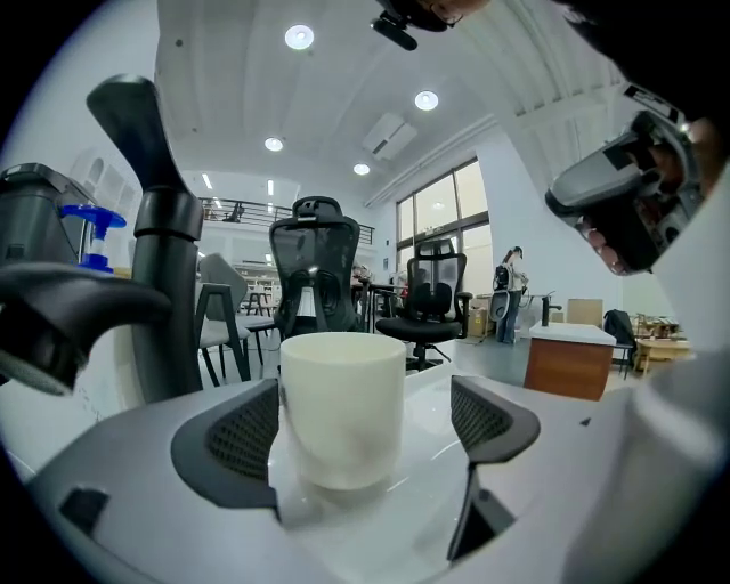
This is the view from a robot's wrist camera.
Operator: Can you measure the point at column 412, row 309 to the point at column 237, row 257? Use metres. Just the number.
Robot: 5.42
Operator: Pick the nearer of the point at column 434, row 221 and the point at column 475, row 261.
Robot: point at column 475, row 261
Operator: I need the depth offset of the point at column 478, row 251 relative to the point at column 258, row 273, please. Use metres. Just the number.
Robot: -1.50
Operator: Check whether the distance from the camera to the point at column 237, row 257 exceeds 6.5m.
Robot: nope
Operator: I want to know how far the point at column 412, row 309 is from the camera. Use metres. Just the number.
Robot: 1.43
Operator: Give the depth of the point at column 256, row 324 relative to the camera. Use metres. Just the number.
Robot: 0.90
